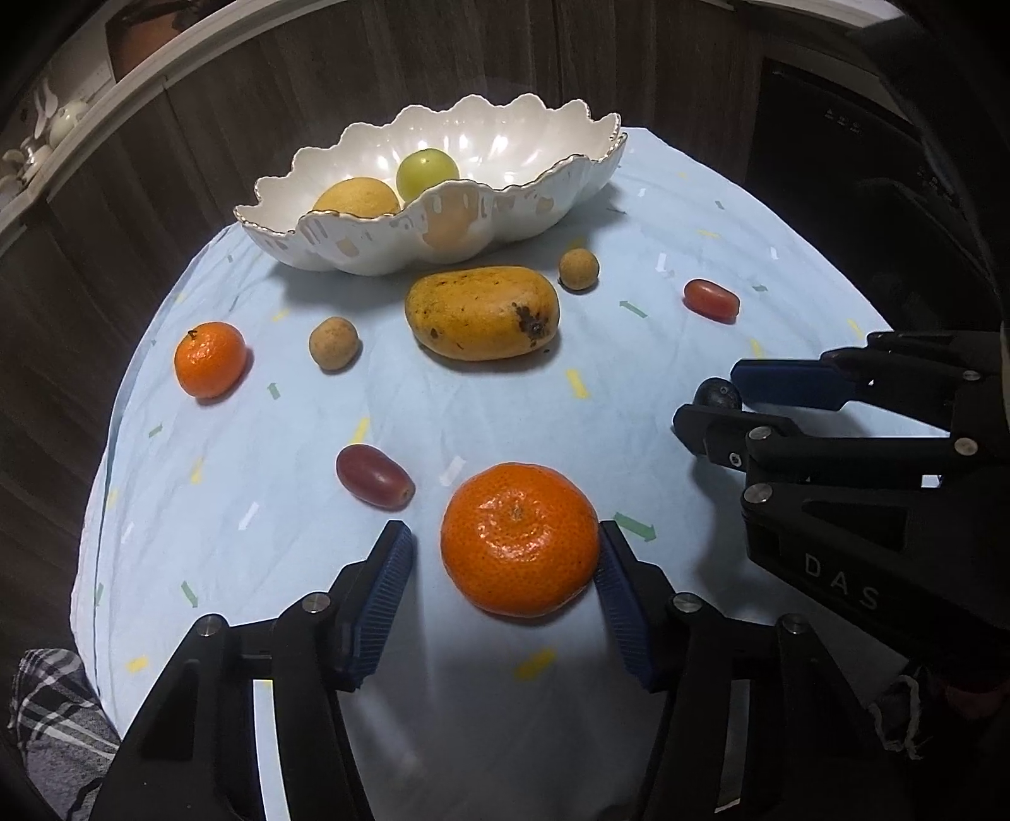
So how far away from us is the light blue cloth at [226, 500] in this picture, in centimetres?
14.4 centimetres.

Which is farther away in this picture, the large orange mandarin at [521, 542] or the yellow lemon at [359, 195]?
The yellow lemon.

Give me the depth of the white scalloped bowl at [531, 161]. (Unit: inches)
11.0 inches.

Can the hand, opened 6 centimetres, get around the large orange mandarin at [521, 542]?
Yes.

